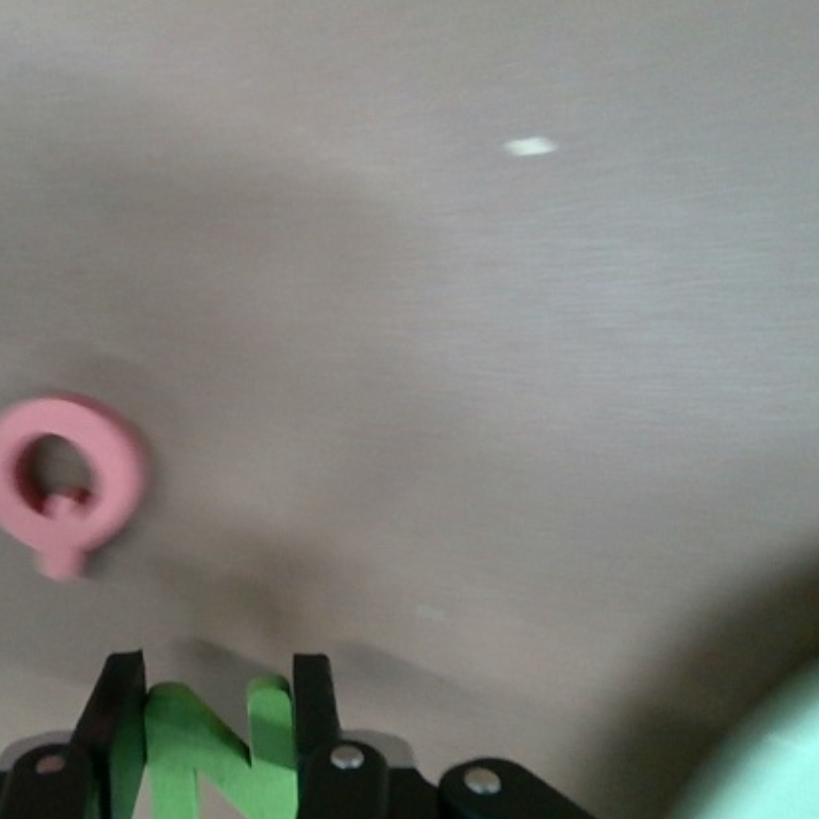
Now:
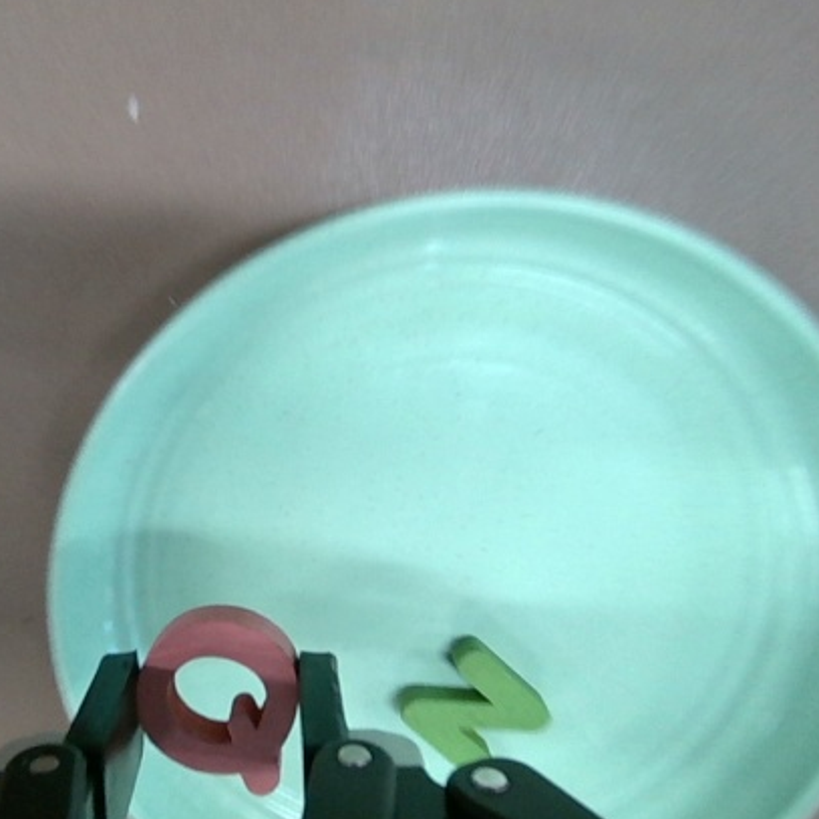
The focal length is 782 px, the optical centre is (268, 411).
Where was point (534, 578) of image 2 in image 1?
out of view
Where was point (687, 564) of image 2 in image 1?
out of view
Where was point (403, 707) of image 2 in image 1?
out of view
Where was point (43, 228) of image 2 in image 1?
[744, 417]
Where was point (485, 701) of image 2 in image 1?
out of view
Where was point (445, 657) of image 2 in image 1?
out of view
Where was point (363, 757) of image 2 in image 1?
on the gripper
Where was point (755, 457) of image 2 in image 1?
out of view
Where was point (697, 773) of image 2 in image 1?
out of view
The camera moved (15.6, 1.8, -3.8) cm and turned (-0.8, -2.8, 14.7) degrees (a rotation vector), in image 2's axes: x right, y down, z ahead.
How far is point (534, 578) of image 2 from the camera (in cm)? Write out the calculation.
Same point in image 1: out of view, so can't triangulate
Depth by eye: about 20.0 cm
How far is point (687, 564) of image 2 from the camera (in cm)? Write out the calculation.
Same point in image 1: out of view, so can't triangulate
Depth by eye: about 19.7 cm
